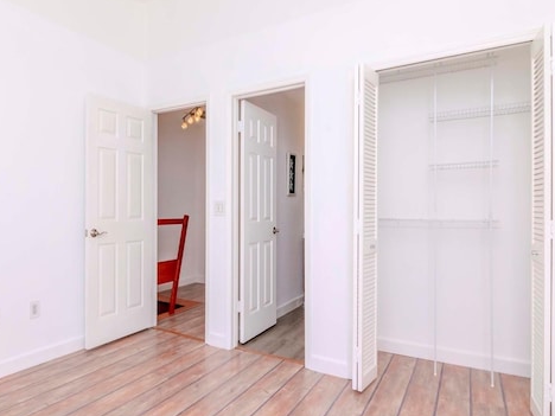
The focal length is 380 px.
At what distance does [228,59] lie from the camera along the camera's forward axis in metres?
3.10

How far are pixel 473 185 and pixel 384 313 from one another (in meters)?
1.19

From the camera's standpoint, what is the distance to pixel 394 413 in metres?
2.24

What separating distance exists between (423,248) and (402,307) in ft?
1.65

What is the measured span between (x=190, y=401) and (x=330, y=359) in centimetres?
101

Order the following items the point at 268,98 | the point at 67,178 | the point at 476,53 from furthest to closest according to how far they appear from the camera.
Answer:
the point at 268,98, the point at 67,178, the point at 476,53

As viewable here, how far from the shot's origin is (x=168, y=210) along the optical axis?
5.27 meters

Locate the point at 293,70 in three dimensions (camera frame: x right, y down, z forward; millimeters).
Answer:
(108, -1032, 2843)

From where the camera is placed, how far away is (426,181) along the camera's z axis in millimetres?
3062

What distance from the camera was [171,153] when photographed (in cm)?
529

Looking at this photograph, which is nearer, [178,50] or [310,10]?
[310,10]

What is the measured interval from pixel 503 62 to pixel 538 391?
6.91ft

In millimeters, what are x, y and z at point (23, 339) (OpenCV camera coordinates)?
(-1828, 945, 2546)

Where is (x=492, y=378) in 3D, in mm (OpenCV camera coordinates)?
(1397, 1121, 2668)

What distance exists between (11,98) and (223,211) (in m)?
1.76

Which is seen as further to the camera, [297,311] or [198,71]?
[297,311]

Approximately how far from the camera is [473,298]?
2915mm

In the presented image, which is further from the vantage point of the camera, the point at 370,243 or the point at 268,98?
the point at 268,98

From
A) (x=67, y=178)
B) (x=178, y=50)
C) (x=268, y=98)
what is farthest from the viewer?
(x=268, y=98)

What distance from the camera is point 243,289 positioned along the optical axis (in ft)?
10.5

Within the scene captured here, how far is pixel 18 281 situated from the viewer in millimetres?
2516

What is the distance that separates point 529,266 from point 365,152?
140 centimetres

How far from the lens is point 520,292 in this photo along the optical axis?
9.18 ft
